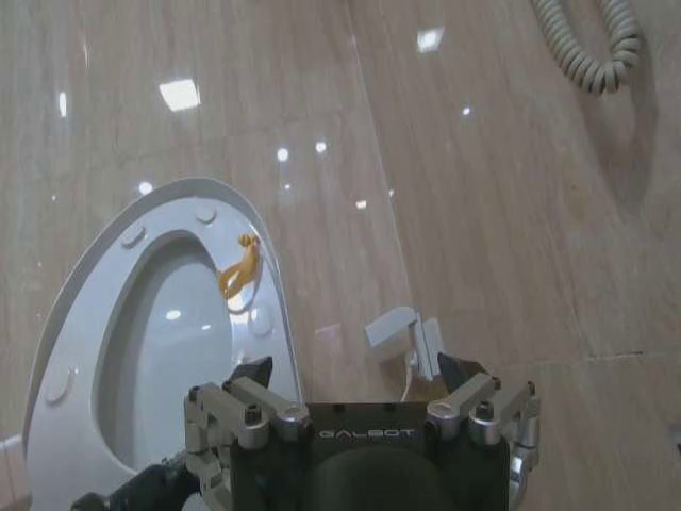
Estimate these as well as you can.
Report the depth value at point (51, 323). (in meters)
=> Point (51, 323) sits about 0.581 m away.
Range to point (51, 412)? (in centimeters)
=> The depth is 49.9 cm.
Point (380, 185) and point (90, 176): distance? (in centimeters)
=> It comes to 68.7 cm.
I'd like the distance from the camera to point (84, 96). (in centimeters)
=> 88.4 cm.
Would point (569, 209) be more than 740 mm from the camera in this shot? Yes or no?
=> No.
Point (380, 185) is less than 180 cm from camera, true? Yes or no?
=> Yes.
